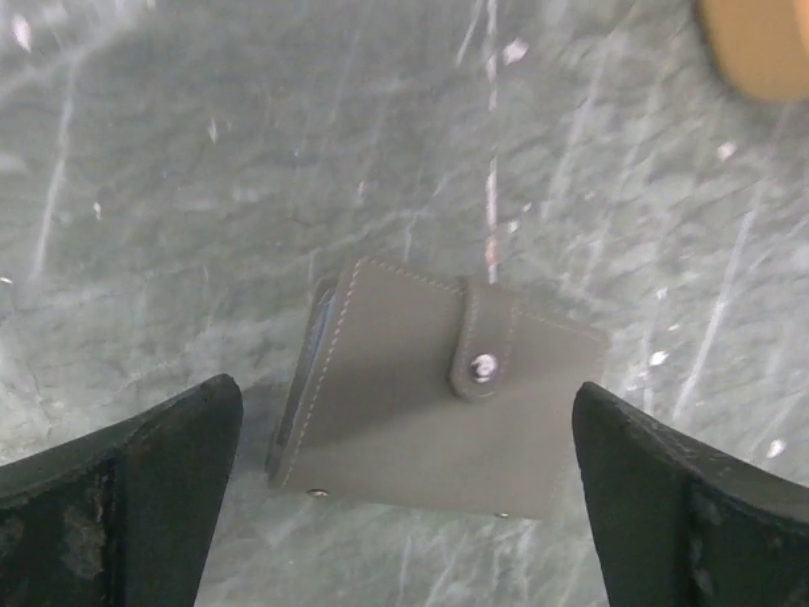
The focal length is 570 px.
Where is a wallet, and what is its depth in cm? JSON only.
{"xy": [440, 374], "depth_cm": 18.4}
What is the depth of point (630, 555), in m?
0.106
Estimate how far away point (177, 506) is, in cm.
11.1
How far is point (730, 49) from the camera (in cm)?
22.1
